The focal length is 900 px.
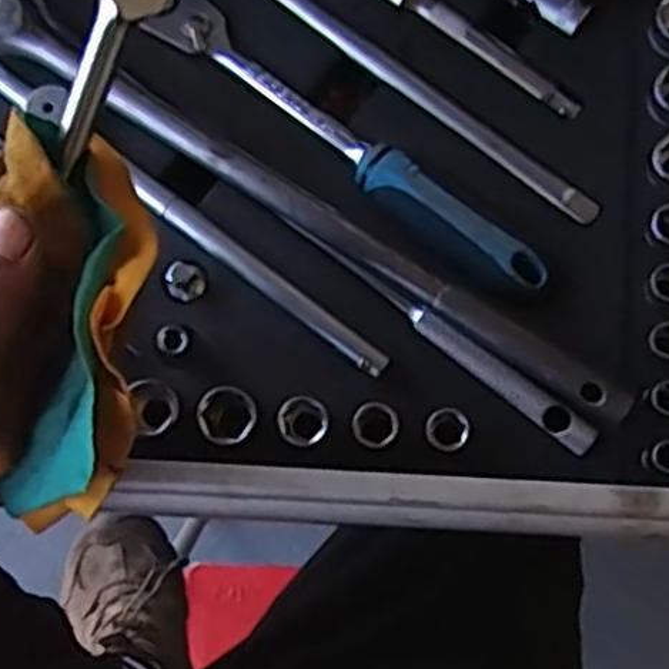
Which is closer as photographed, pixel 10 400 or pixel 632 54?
pixel 10 400

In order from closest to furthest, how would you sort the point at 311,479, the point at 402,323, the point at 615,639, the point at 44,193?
the point at 44,193
the point at 311,479
the point at 402,323
the point at 615,639

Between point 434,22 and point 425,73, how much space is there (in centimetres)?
2.5

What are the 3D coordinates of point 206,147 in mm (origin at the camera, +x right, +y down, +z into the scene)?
(-58, -84, 423)

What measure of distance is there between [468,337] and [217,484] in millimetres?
128

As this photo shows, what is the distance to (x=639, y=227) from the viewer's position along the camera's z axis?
416 mm

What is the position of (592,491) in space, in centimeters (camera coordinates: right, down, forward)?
(10.6, 6.4, 36.0)

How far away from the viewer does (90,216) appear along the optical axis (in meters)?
0.32

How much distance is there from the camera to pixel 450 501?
36.4 centimetres

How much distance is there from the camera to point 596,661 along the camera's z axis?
3.793ft

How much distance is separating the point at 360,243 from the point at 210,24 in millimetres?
134

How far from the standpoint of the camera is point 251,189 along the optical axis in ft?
1.38

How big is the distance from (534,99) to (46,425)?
273mm

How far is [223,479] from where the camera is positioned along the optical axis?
0.37m

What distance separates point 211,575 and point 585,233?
0.73m

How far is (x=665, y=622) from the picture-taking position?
1.13 m

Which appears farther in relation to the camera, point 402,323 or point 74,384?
point 402,323

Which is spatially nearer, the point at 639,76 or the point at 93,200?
the point at 93,200

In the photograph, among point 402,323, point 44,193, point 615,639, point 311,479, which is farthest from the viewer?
point 615,639

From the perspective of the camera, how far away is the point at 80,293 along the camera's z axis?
305 mm

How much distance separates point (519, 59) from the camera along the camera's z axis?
1.457ft

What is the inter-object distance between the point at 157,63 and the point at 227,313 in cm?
12.5

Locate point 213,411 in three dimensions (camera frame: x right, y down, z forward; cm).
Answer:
(-5.5, 3.6, 41.7)
